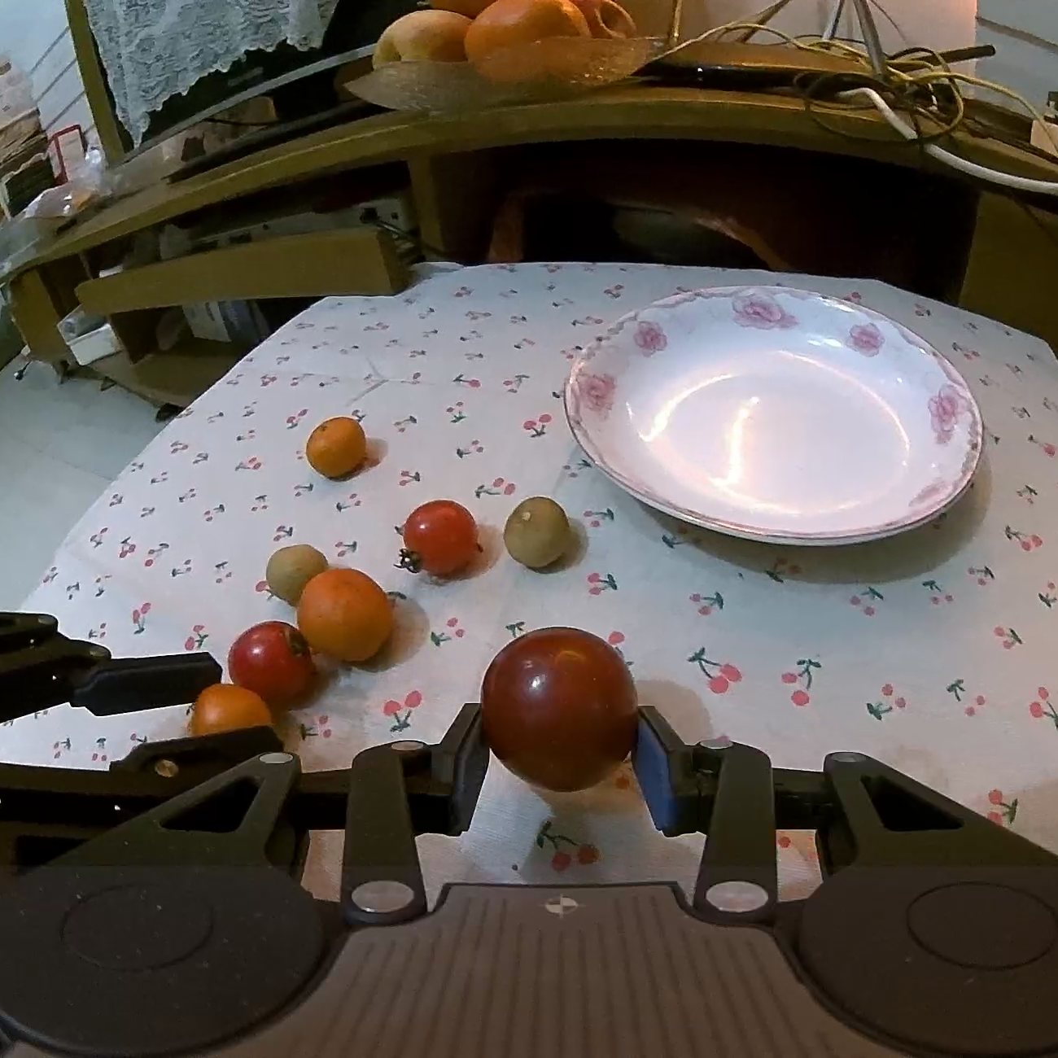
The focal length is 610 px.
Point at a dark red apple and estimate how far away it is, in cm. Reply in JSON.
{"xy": [561, 708], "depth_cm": 12.2}
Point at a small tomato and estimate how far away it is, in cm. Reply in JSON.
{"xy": [438, 536], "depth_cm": 22.3}
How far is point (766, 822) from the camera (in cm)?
7.1
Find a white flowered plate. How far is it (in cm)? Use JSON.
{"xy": [773, 413], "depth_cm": 25.9}
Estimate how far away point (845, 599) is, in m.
0.199
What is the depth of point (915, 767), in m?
0.156
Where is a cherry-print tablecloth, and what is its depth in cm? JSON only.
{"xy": [845, 653], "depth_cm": 18.6}
